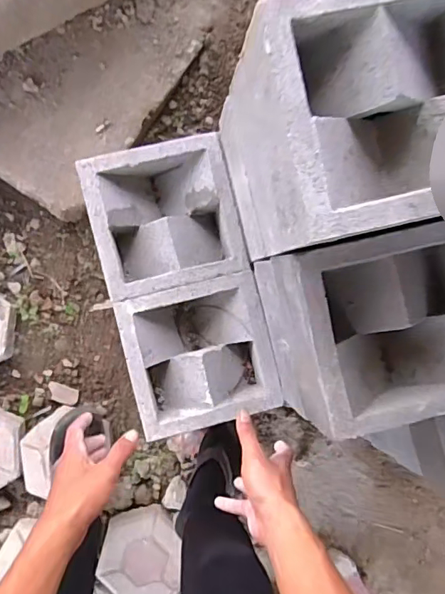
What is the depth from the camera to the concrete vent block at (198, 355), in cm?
71.1
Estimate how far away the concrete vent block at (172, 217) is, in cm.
70.7
